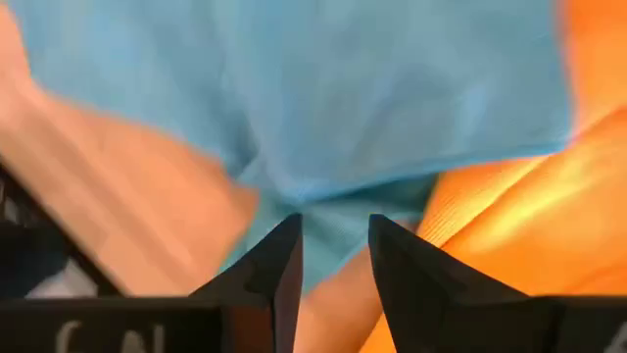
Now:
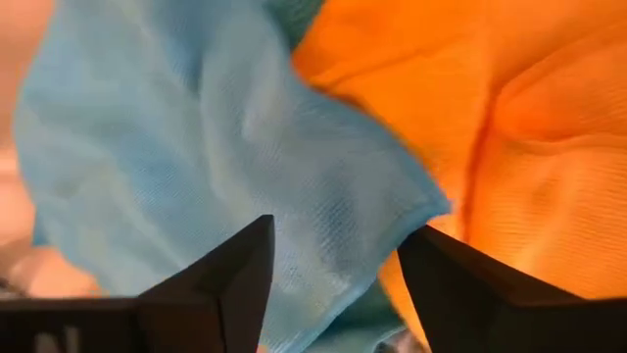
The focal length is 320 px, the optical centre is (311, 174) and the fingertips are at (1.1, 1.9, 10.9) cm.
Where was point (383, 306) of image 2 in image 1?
[418, 195]
